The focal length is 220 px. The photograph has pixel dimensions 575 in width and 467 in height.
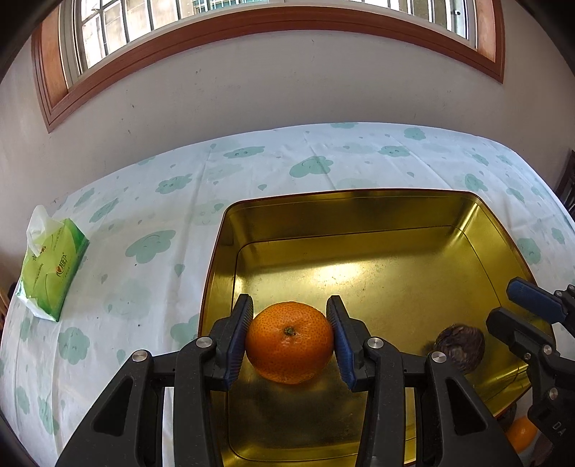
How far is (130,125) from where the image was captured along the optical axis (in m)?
0.416

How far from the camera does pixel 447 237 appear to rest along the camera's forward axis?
187mm

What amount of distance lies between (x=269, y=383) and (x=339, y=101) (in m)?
0.577

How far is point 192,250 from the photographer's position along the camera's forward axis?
20.5 cm

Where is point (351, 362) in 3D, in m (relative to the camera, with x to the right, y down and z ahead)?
(0.023, 0.045, 0.072)

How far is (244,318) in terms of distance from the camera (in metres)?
0.100

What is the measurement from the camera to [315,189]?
0.832 ft

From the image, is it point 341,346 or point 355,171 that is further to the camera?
point 355,171

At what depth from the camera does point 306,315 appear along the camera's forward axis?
0.098 m

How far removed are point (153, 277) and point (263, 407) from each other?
0.508 ft

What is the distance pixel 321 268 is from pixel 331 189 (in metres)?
0.114

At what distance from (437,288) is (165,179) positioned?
0.391m

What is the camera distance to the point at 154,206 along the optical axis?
0.264 m

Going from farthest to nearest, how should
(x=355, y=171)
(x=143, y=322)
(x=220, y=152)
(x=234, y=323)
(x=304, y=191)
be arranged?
1. (x=220, y=152)
2. (x=355, y=171)
3. (x=304, y=191)
4. (x=143, y=322)
5. (x=234, y=323)

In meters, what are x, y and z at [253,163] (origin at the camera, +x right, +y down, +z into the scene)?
(-0.053, -0.117, 0.308)

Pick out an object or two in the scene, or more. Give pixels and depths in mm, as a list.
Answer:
- cloud-print tablecloth (144, 216): 253 mm
- orange mandarin (289, 343): 85 mm

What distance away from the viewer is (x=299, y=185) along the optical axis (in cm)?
26.2
